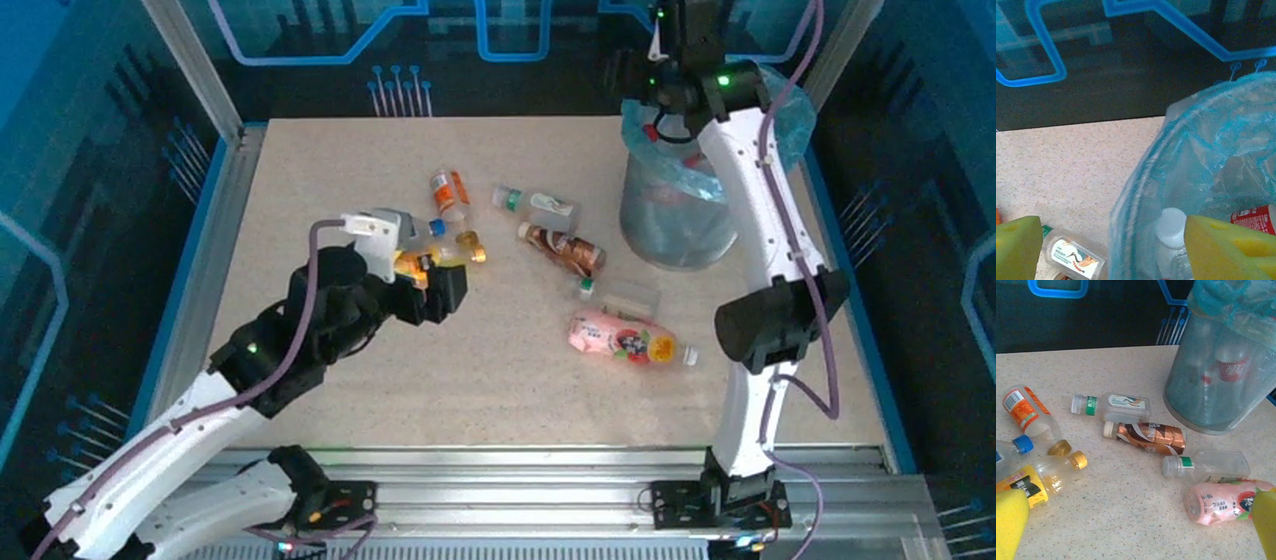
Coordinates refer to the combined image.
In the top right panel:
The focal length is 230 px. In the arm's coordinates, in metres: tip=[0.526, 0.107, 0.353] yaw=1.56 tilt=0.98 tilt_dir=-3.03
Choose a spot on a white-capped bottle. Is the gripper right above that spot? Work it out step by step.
White-capped bottle: at (1172, 224)
Where the gripper would land: (1128, 241)
Gap right in the picture ≈ 0.030 m
Gap up in the picture ≈ 0.013 m
Picture right, in the arm's axes = (cos(yaw), sin(yaw)) = (cos(1.56), sin(1.56)) = (0.011, 1.000)
Picture up, in the arm's axes = (-sin(yaw), cos(yaw)) = (-1.000, 0.011)
Move = gap right * picture right + gap up * picture up = 0.030 * (0.011, 1.000) + 0.013 * (-1.000, 0.011) = (-0.013, 0.030) m
Target = tip + move = (0.526, 0.107) + (-0.013, 0.030) = (0.513, 0.137) m
Length of the move = sqrt((-0.013)^2 + 0.030^2) = 0.033 m
Lined up (within 0.02 m)? 0.033 >= 0.02, so no
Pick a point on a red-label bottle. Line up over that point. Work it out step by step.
Red-label bottle: at (1260, 218)
Where the gripper would land: (1128, 241)
Gap right in the picture ≈ 0.137 m
Gap up in the picture ≈ 0.034 m
Picture right, in the arm's axes = (cos(yaw), sin(yaw)) = (cos(1.56), sin(1.56)) = (0.011, 1.000)
Picture up, in the arm's axes = (-sin(yaw), cos(yaw)) = (-1.000, 0.011)
Move = gap right * picture right + gap up * picture up = 0.137 * (0.011, 1.000) + 0.034 * (-1.000, 0.011) = (-0.032, 0.137) m
Target = tip + move = (0.526, 0.107) + (-0.032, 0.137) = (0.494, 0.244) m
Length of the move = sqrt((-0.032)^2 + 0.137^2) = 0.141 m
Lined up to begin with (within 0.02 m)? 0.141 >= 0.02, so no
